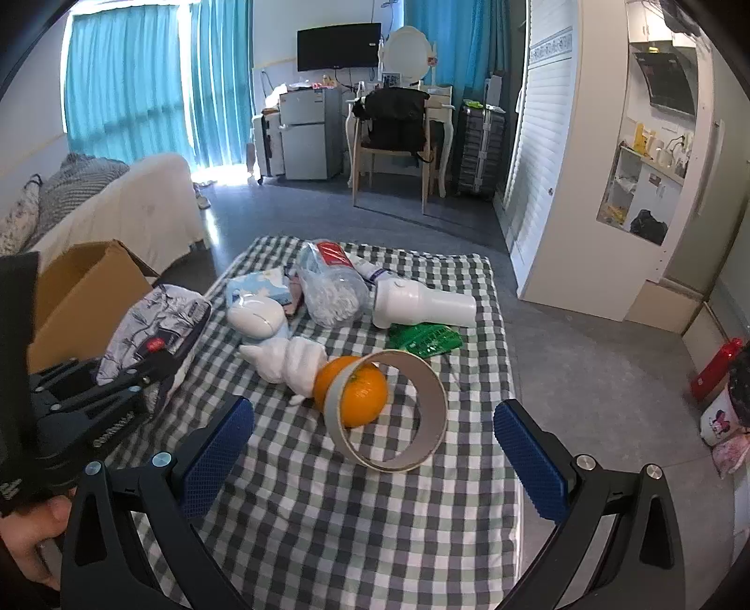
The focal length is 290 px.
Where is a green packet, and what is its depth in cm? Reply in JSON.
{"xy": [424, 338], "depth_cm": 27.4}
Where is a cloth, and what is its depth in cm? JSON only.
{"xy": [327, 506], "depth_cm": 17.0}
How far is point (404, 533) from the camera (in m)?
0.155
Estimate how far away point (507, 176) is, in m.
1.627
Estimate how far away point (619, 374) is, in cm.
82.1
